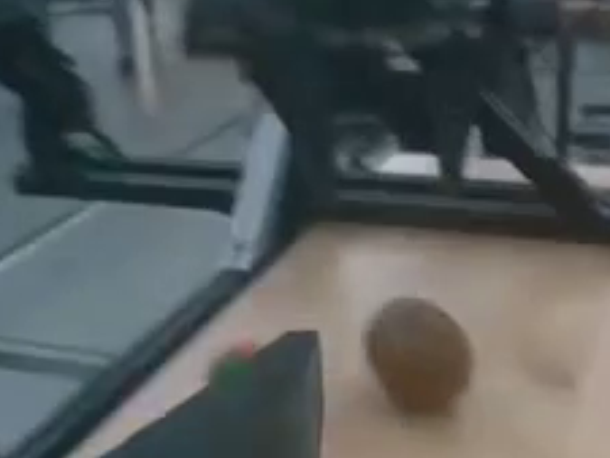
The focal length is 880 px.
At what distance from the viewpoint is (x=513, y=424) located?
0.43 metres

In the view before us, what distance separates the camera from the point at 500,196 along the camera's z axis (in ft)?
2.22

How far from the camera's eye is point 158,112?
407.7cm

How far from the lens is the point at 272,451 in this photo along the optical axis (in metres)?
0.08

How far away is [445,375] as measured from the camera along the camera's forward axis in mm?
436

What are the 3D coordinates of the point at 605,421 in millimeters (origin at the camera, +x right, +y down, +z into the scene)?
(152, 97, 423)

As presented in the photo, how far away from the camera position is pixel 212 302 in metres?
0.59

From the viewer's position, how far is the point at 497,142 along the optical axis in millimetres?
632

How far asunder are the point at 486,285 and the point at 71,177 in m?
0.41

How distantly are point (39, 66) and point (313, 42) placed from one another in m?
0.43

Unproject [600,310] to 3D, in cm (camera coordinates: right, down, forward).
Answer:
(18.8, 5.1, 53.5)

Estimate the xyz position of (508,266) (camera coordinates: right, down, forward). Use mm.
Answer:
(145, 27, 608)

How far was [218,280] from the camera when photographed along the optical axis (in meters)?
0.62

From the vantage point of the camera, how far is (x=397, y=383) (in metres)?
0.44

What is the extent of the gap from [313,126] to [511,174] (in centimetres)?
32.7

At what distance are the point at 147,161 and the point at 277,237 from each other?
0.21 meters

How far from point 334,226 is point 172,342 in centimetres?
20.9

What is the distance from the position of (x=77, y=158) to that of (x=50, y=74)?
0.08m
